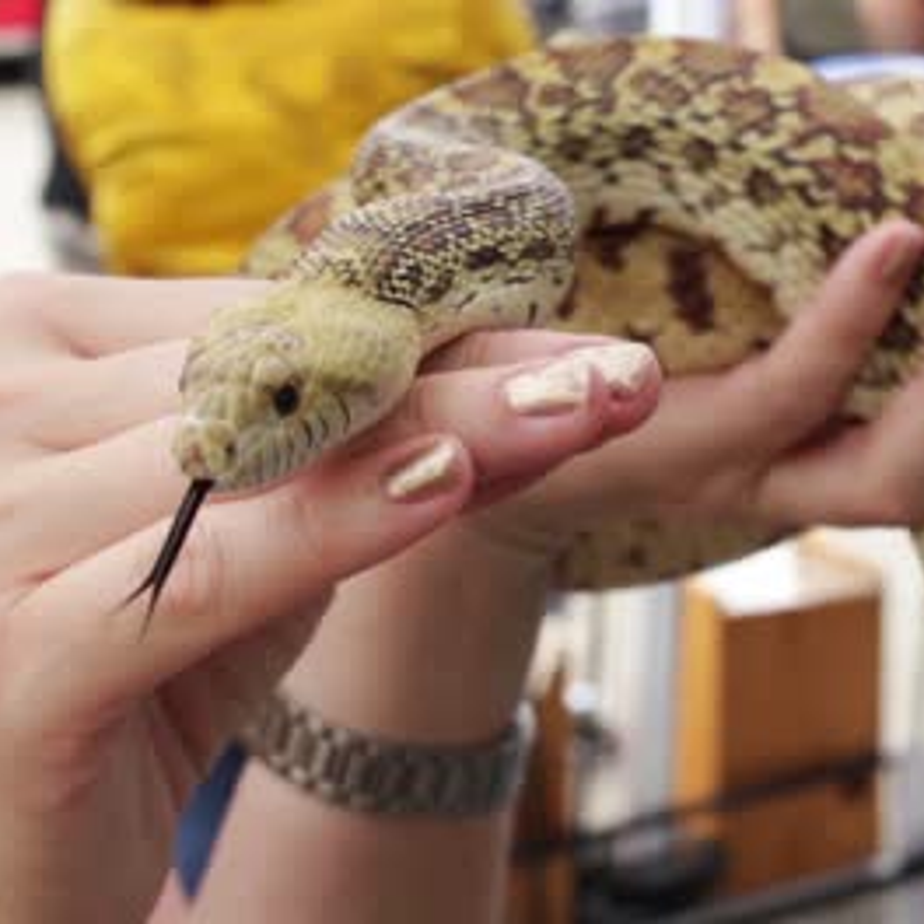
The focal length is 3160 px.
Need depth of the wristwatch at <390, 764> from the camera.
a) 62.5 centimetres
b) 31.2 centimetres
a

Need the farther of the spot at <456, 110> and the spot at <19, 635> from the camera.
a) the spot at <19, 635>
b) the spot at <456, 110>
b

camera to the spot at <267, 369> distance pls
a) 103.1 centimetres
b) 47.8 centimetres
b

